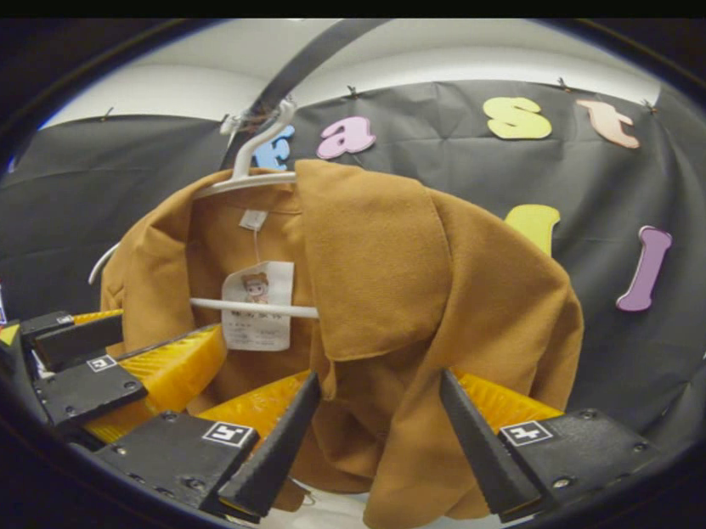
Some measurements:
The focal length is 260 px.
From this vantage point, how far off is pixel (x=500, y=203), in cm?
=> 54.1 cm.
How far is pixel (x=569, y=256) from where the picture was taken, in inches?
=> 17.4 in.
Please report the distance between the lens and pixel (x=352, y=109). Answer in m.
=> 0.750 m.
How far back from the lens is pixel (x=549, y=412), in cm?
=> 6.3 cm.
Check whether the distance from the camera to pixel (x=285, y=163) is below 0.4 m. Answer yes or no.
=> No.
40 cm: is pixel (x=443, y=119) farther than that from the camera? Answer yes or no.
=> Yes.
